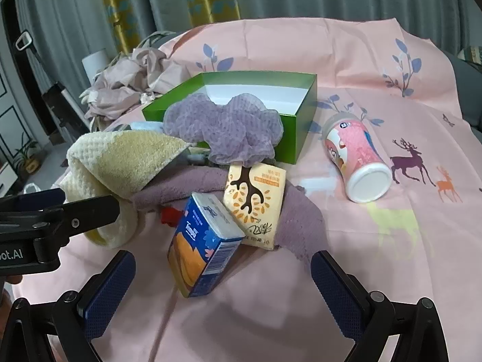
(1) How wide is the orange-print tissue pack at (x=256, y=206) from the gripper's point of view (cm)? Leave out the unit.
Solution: 5.1
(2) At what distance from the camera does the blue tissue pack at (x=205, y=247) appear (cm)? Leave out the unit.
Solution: 13.3
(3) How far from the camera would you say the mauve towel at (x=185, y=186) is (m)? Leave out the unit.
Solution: 0.194
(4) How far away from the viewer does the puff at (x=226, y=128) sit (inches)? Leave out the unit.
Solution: 6.5
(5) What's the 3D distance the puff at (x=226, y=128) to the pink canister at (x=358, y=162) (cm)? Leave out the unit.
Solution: 13.7
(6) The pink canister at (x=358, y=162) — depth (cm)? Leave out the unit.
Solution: 17.9
